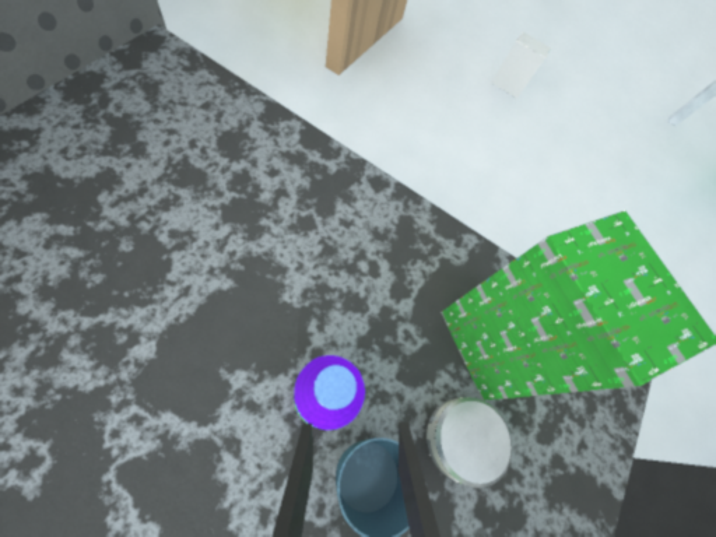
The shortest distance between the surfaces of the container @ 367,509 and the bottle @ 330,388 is 2 cm.
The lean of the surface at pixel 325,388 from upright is 90 degrees.
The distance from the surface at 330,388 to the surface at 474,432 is 20 cm.
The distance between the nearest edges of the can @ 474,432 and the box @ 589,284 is 1 cm.
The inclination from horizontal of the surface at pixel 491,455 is 0 degrees.
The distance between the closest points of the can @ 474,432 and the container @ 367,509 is 4 cm.
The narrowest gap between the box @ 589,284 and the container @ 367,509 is 12 cm.
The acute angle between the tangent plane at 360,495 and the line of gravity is 90 degrees.
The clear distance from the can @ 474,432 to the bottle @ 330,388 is 9 cm.
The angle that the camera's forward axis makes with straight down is 25 degrees.
